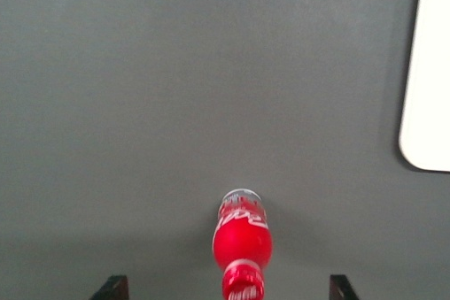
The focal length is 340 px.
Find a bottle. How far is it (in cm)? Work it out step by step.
Pixel: (241, 238)
Opposite edges: (213, 250), (271, 250)
Apparent size = 271 − 213 = 58 px
Real size ≈ 4.4 cm
Depth = focal length × real size ÷ apparent size = 340 × 4.4 ÷ 58 = 25.8 cm
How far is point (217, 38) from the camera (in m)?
0.358
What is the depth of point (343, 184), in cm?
38.8
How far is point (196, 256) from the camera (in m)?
0.396
